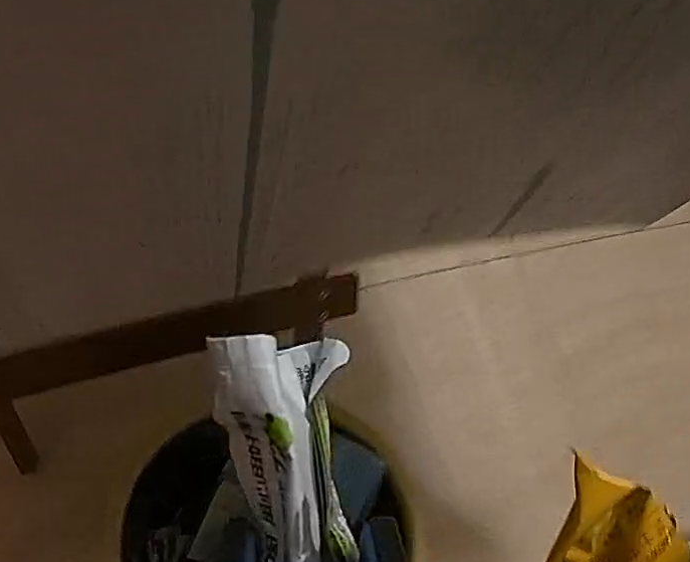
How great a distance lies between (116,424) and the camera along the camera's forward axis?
64.2 centimetres

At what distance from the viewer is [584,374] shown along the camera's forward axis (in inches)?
32.16

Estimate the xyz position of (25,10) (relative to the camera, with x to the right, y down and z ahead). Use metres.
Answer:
(-0.046, -0.042, 0.077)

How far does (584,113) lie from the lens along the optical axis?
0.161 metres

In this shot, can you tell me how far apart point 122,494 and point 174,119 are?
0.354m

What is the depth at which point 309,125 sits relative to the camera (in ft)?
0.435

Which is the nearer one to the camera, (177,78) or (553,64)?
(177,78)

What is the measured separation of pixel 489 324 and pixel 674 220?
490 mm

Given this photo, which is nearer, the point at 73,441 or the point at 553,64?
the point at 553,64

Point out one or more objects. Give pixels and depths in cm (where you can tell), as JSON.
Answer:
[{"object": "round yellow-rimmed trash bin", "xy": [153, 519]}, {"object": "yellow packet", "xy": [615, 559], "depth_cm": 14.3}]

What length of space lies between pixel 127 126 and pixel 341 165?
5.8 centimetres

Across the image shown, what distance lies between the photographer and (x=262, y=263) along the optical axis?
189mm

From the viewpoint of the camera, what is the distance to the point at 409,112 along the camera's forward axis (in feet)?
0.459

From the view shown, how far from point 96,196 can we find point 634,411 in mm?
859

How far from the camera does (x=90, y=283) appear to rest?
160 millimetres

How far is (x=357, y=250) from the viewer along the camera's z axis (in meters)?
0.204

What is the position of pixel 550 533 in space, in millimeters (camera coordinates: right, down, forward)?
(267, 309, 705)

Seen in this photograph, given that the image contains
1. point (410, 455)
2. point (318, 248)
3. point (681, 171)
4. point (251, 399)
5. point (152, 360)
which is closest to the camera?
point (251, 399)
